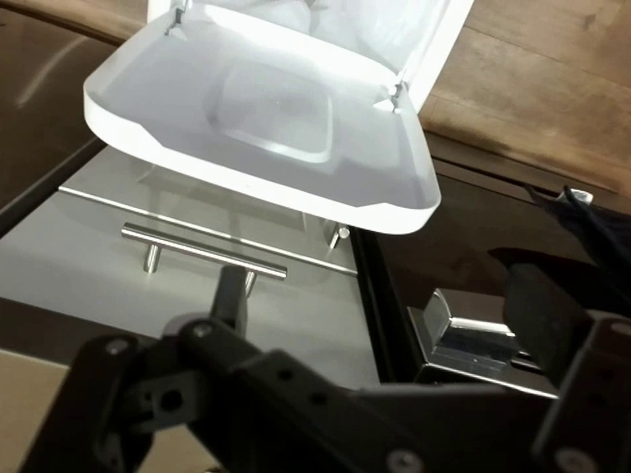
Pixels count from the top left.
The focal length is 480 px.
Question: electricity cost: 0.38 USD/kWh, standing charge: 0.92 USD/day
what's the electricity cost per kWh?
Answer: 0.38 USD/kWh

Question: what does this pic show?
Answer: A wrist-camera view of an open white lid above a grey drawer front with a metal handle, with black gripper parts in the foreground.

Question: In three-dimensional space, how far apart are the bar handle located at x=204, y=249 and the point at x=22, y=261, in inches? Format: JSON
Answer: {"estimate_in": 5.1}

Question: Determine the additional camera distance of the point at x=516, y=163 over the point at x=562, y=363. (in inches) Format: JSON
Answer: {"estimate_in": 40.1}

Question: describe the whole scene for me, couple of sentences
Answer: A white plastic lid is open at the top, hinged to a white container, above a grey drawer front with a metal bar handle. Dark glossy surfaces and wood-look panels surround it, with a shiny metal object at the right. Black gripper parts fill the bottom of the frame.

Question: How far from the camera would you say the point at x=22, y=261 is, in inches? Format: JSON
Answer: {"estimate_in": 13.2}

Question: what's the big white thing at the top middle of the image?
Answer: It's an open white plastic lid.

